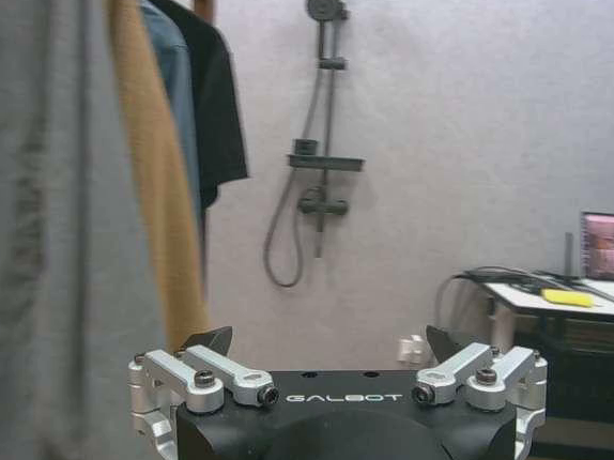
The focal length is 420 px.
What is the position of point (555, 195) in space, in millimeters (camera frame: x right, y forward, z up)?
(944, 1588, 131)

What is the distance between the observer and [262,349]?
5.736 ft

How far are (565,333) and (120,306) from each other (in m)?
1.246

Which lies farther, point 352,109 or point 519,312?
point 352,109

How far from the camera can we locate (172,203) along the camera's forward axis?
15.61 inches

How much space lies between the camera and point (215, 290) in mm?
1743

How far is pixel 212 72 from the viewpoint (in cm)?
52.8

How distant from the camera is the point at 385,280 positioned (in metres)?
1.677

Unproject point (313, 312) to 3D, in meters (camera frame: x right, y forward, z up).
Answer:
(0.028, 1.715, -0.339)

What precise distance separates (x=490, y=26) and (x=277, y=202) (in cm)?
103.3

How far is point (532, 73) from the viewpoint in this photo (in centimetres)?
155.8

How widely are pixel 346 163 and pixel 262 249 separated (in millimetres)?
489

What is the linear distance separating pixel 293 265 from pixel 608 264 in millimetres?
1102

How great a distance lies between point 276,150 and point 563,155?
108.8 cm

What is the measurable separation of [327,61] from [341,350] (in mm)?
1125

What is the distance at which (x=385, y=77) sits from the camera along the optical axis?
160.9 centimetres

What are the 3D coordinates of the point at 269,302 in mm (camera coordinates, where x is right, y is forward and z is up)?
(-156, 1728, -298)

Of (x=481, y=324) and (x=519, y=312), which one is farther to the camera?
(x=481, y=324)

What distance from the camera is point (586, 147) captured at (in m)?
1.563

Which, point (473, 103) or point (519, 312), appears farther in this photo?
point (473, 103)

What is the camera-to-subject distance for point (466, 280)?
1607 mm
